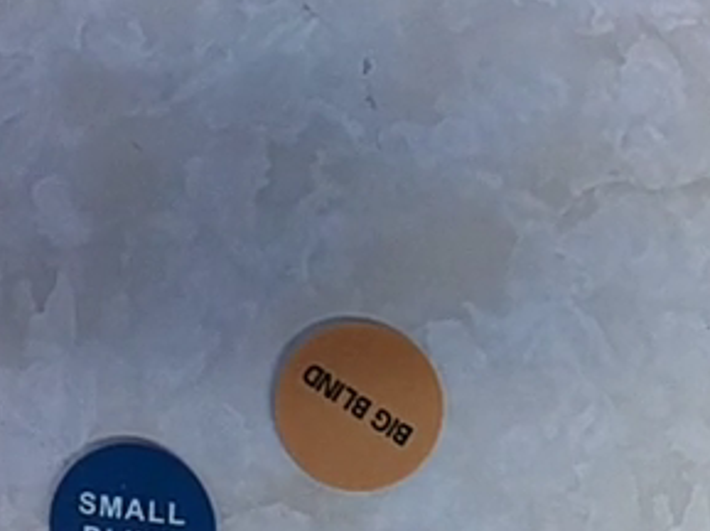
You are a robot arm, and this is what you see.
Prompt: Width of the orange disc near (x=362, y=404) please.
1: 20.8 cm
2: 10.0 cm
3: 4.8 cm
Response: 3

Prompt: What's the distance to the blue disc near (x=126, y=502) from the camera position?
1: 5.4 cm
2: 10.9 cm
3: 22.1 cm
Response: 3

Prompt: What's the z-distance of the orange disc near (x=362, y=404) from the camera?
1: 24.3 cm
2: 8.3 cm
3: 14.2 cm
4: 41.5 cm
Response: 1

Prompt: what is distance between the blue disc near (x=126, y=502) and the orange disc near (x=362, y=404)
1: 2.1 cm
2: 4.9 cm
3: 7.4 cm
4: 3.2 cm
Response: 3

